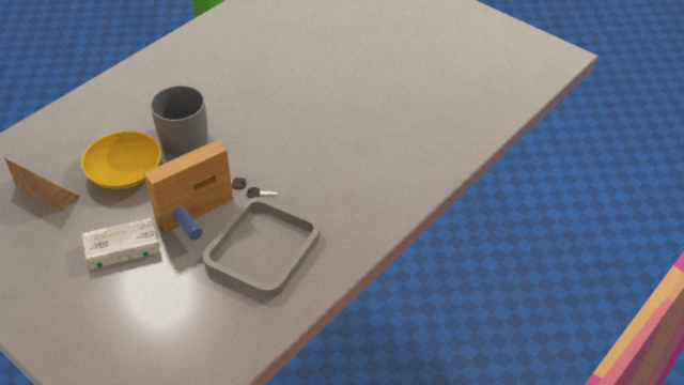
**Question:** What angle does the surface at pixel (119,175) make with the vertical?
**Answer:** Approximately 90°.

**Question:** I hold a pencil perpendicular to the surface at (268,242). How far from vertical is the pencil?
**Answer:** Approximately 0°.

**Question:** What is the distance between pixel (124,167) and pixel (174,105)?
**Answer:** Approximately 114 mm.

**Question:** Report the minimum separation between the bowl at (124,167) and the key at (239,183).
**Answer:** Approximately 83 mm.

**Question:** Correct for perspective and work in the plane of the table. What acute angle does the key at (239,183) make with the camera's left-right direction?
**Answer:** Approximately 9°.

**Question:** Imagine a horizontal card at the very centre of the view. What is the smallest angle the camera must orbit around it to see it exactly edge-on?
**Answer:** Approximately 47°.

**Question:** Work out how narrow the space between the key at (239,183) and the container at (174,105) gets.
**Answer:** Approximately 65 mm.

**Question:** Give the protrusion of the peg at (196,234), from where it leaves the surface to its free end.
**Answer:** Approximately 45 mm.

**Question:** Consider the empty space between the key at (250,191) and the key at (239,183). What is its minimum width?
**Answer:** Approximately 7 mm.

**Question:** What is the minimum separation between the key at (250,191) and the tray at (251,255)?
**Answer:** Approximately 13 mm.

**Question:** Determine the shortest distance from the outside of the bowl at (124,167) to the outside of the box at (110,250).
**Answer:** Approximately 62 mm.

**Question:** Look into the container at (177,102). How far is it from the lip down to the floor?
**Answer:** Approximately 65 mm.

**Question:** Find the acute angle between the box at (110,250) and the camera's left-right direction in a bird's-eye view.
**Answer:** Approximately 18°.

